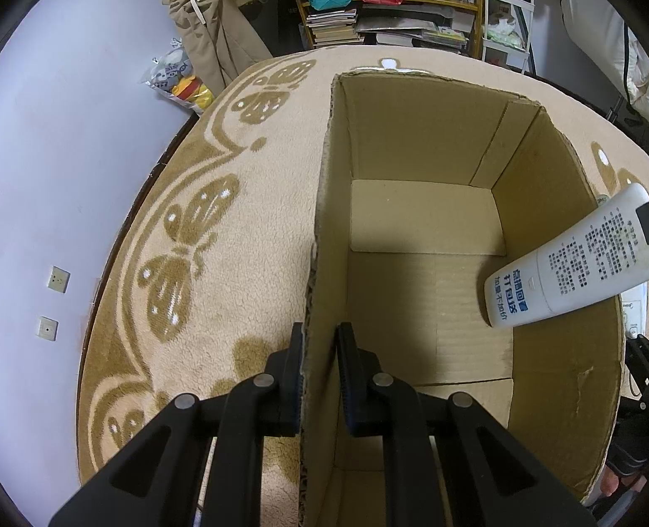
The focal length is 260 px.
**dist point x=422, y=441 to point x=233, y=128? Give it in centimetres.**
It's about 39.1 cm.

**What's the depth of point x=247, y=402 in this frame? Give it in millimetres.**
Somewhere near 65 mm.

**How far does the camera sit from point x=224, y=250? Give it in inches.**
Roughly 9.3 in.

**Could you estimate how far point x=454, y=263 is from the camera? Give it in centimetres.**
It's 18.1 cm away.

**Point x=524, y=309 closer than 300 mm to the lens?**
yes

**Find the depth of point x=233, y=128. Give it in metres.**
Point x=233, y=128 sits about 0.318 m away.

